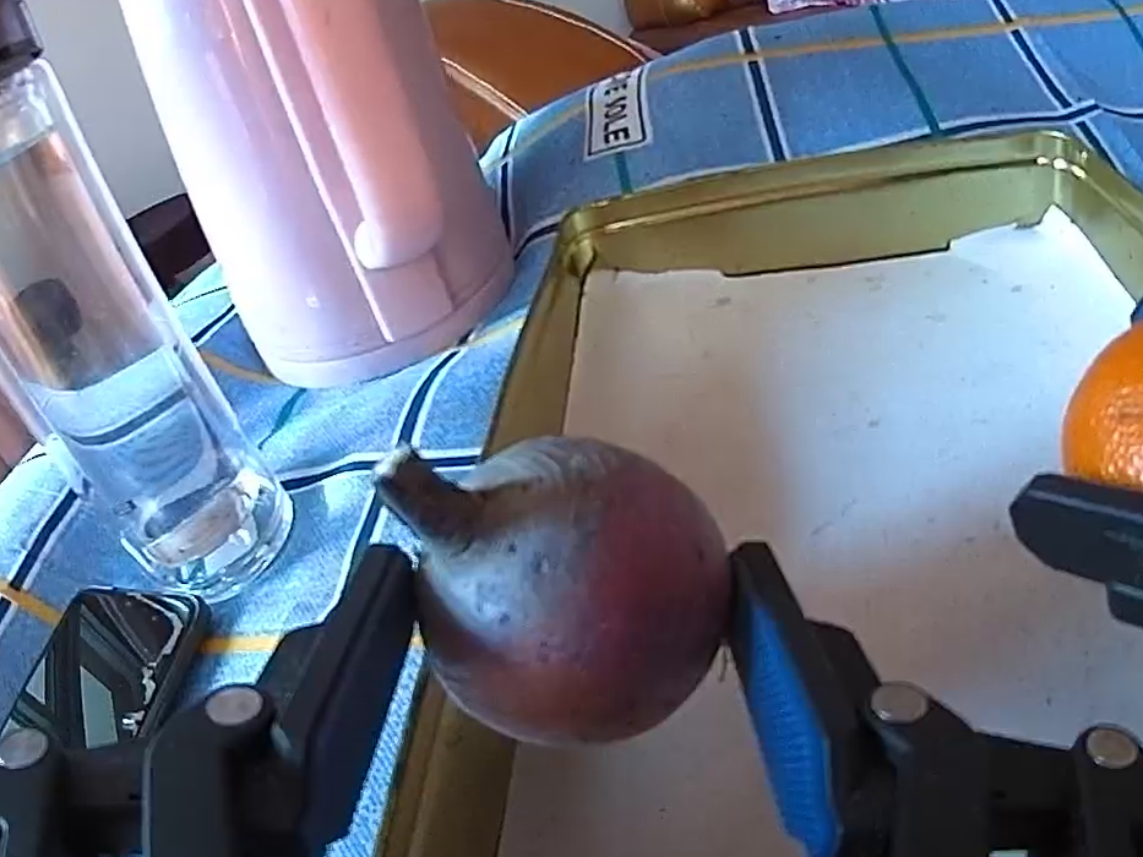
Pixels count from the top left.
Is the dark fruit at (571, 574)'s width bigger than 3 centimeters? Yes.
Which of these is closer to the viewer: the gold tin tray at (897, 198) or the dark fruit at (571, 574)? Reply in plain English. Depth-wise, of the gold tin tray at (897, 198) and the dark fruit at (571, 574), the nearer is the dark fruit.
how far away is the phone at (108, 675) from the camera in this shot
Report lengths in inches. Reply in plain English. The camera is separated from the phone at (108, 675) by 7.7 inches.
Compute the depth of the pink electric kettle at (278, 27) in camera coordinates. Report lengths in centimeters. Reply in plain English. From the lens, the pink electric kettle at (278, 27) is about 21.9 centimeters away.
